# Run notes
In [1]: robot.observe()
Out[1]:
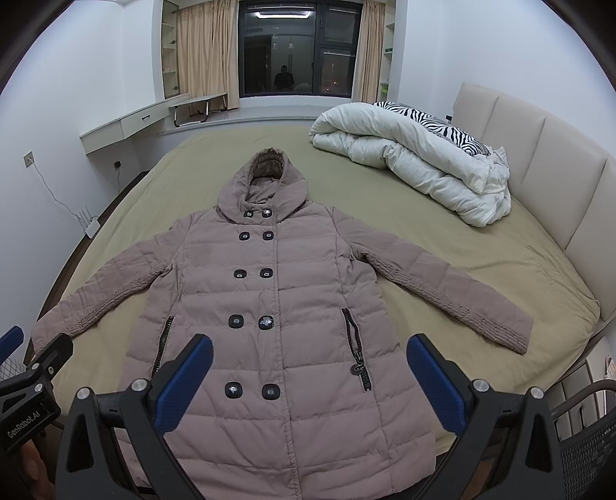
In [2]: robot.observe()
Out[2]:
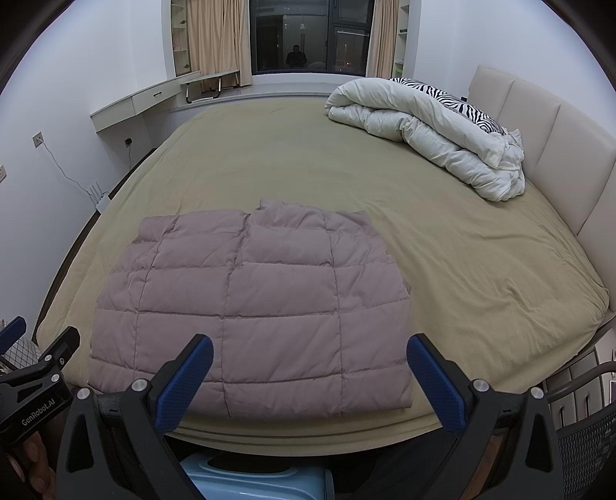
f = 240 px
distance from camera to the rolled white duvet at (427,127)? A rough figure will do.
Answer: Approx. 71 cm
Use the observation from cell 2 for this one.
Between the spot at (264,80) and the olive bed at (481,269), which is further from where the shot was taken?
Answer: The spot at (264,80)
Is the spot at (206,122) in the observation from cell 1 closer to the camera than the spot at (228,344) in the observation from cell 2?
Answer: No
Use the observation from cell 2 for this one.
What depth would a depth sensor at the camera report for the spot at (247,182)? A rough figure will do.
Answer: Approx. 61 cm
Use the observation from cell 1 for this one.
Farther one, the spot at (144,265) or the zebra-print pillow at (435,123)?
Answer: The zebra-print pillow at (435,123)
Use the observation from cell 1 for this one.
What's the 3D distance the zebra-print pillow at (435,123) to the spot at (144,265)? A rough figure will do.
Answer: Approx. 113 cm
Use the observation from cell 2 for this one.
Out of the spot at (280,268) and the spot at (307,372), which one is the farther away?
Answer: The spot at (280,268)
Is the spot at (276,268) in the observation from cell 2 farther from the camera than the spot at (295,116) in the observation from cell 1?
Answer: No
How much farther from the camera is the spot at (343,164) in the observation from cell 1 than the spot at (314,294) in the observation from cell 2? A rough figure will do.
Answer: 66 cm
